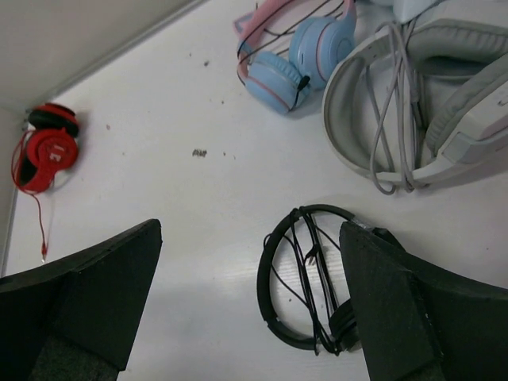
Give the depth of the round earcup at (274,79) relative to the camera. Answer in centimeters.
The round earcup at (274,79) sits about 37.0 cm away.
Give the depth of the headband at (251,25) relative to the camera. Answer in centimeters.
The headband at (251,25) sits about 47.8 cm away.
The round earcup at (274,79) — how wide is it in reality? Answer in centimeters.
Around 7.8 cm, I'd say.
